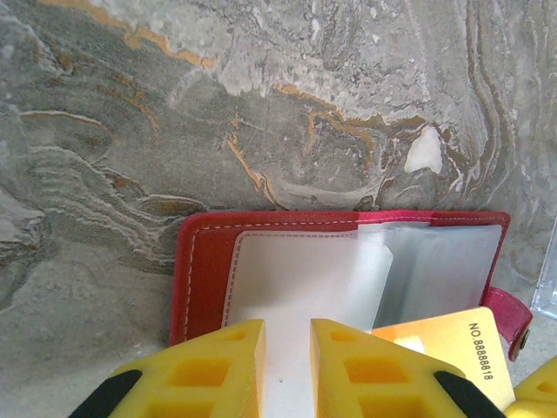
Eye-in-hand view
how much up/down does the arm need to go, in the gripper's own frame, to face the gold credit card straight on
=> Target offset 1.4 cm down.
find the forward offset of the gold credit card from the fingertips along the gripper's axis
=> Approx. 1.3 cm.
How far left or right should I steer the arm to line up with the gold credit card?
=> 5.7 cm to the right, approximately.
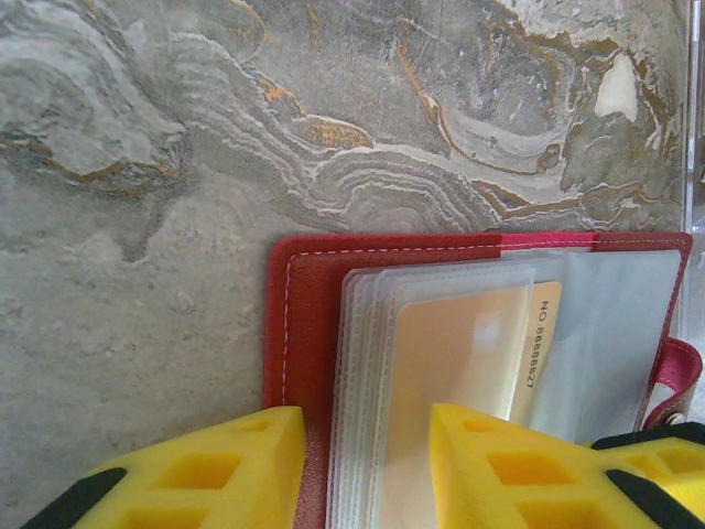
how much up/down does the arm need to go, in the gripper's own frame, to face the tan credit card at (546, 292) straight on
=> Target offset 1.6 cm up.
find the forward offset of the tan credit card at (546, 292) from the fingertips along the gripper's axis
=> Approx. 3.2 cm.
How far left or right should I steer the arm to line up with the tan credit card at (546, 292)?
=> 4.9 cm to the right, approximately.
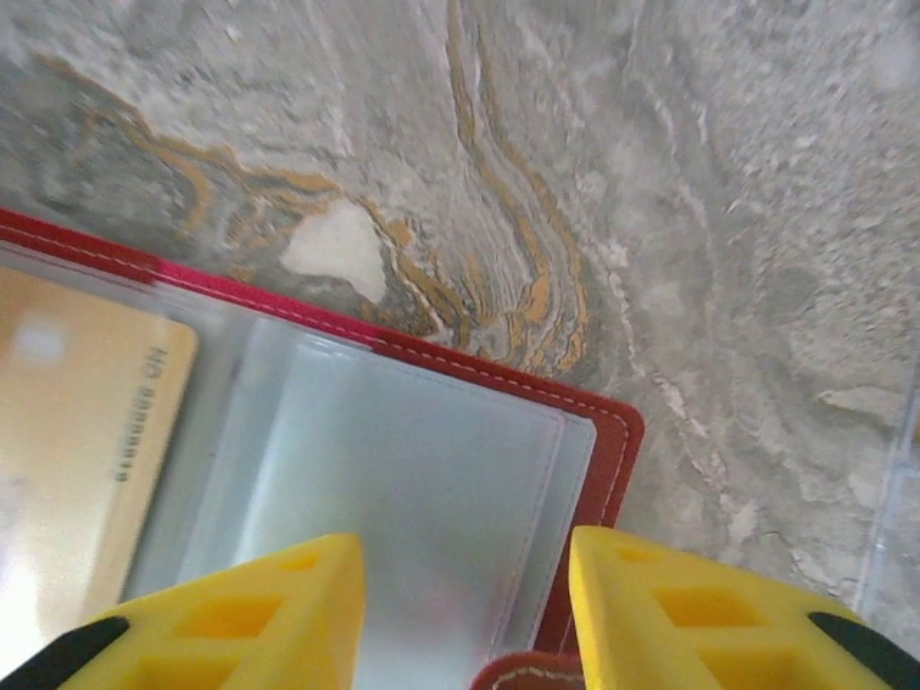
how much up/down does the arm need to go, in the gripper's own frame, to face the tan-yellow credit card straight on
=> Target offset 2.6 cm up.
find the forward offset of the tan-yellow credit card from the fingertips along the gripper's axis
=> Approx. 2.0 cm.
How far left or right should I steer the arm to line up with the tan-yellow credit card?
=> 6.7 cm to the left, approximately.
